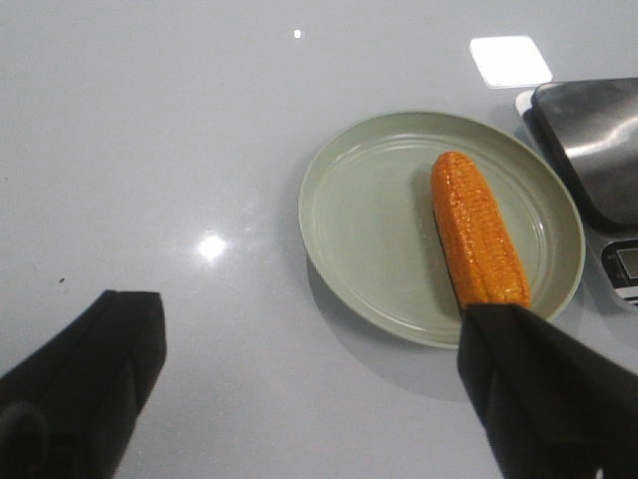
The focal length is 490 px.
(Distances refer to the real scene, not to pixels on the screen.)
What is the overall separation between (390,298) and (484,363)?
0.234 meters

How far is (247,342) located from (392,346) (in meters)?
0.092

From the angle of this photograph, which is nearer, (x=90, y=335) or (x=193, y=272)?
(x=90, y=335)

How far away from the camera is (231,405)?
288mm

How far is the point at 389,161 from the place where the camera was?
38.8 cm

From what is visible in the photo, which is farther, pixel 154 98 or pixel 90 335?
pixel 154 98

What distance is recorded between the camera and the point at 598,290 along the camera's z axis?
345 millimetres

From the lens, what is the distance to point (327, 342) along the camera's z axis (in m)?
0.312

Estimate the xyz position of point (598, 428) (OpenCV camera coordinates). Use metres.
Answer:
(0.040, 0.030, 0.070)

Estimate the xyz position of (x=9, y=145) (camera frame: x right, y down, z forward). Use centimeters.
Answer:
(-24.1, -5.6, 38.3)

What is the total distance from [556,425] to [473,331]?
0.090 ft

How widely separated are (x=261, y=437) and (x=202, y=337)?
7.0 cm

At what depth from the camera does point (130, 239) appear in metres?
0.343

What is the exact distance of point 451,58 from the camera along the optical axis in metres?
0.475

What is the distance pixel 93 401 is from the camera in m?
0.075

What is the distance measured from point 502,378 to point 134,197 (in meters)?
0.329

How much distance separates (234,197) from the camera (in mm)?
369

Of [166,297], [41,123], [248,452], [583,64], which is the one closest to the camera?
[248,452]

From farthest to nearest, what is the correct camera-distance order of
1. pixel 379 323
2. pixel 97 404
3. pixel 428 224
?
pixel 428 224, pixel 379 323, pixel 97 404

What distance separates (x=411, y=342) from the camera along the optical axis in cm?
31.6

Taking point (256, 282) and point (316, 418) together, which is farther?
point (256, 282)

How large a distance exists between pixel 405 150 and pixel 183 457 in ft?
0.872

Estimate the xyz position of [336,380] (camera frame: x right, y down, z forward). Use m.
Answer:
(0.010, 0.100, 0.299)
